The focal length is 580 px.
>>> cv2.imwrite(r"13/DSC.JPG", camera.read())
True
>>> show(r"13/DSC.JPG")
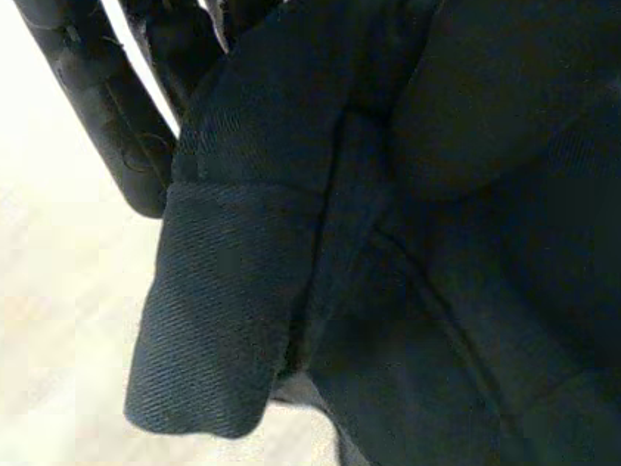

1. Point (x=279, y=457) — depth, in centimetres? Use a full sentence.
The camera is separated from point (x=279, y=457) by 54.4 centimetres.
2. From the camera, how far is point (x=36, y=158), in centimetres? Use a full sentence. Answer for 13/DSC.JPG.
The scene depth at point (x=36, y=158) is 61.9 centimetres.
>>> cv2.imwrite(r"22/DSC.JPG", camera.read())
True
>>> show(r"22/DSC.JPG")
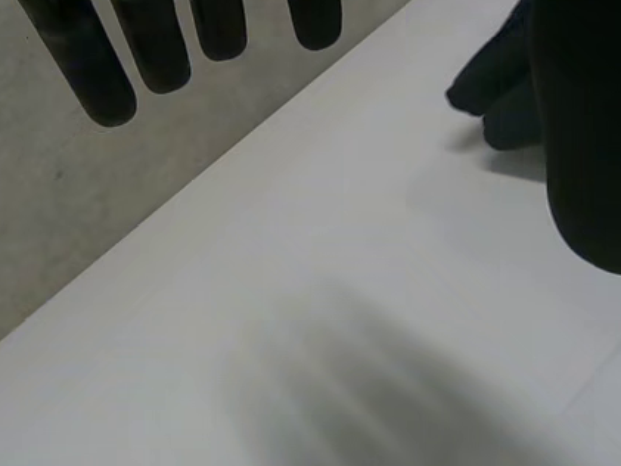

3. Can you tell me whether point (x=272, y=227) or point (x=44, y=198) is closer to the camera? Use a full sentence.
For point (x=272, y=227) versus point (x=44, y=198), closer to the camera is point (x=272, y=227).
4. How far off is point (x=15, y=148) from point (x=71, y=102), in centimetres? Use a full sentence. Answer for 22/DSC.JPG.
Measured in 3D, the distance from point (x=71, y=102) to point (x=15, y=148) is 7.4 centimetres.
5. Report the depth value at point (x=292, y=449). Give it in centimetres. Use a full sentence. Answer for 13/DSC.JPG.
Point (x=292, y=449) has a depth from the camera of 54.5 centimetres.
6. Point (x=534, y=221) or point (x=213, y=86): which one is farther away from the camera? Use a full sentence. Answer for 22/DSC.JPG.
Ranking point (x=534, y=221) and point (x=213, y=86) by depth, the farther comes out as point (x=213, y=86).
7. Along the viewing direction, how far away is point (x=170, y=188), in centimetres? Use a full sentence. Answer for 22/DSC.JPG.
Point (x=170, y=188) is at a depth of 68.3 centimetres.
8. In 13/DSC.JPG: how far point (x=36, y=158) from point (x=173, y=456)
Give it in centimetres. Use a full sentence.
A string stretched from point (x=36, y=158) to point (x=173, y=456) would measure 34.1 centimetres.
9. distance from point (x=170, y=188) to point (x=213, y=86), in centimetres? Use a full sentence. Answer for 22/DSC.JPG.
The vector from point (x=170, y=188) to point (x=213, y=86) has a length of 13.0 centimetres.
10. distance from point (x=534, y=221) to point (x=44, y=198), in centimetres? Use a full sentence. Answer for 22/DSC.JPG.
The actual distance between point (x=534, y=221) and point (x=44, y=198) is close to 51.8 centimetres.
